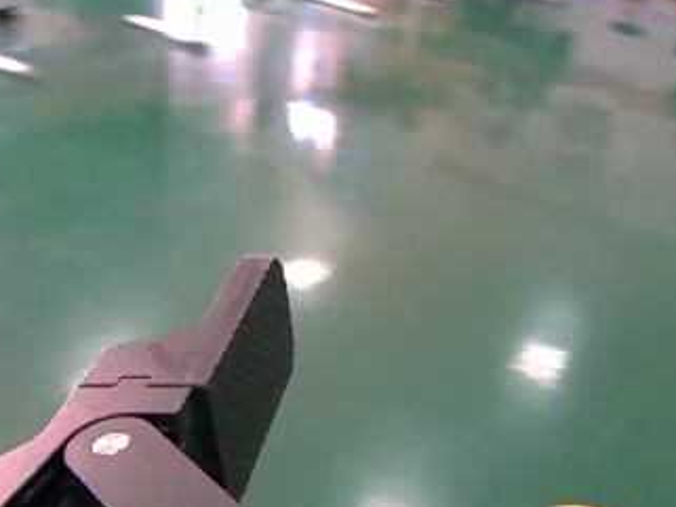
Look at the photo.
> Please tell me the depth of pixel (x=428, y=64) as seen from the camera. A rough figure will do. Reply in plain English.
I'd estimate 3.9 m.
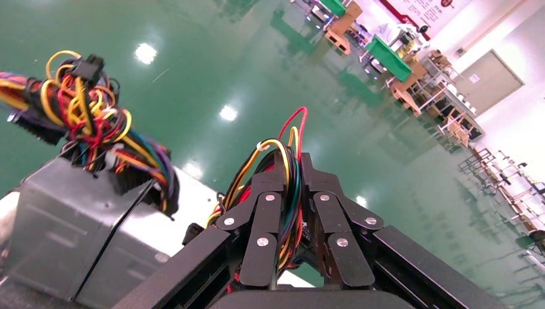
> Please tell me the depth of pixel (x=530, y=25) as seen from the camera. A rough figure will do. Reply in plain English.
I'd estimate 4.9 m.
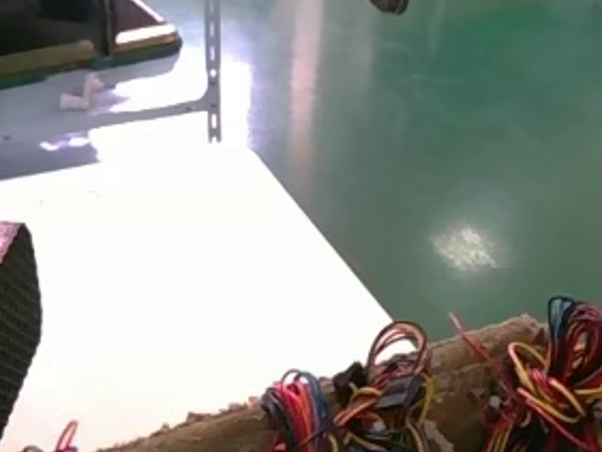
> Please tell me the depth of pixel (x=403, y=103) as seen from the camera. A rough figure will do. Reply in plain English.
I'd estimate 2.4 m.
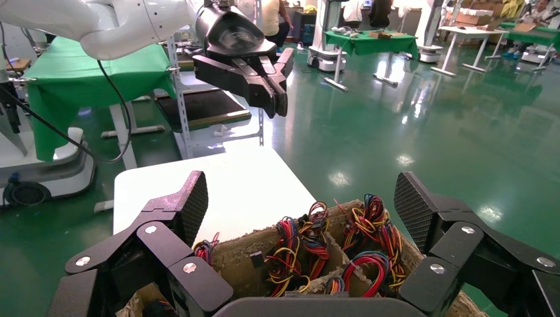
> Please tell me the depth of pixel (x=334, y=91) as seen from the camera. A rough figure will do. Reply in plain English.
I'd estimate 3.3 m.
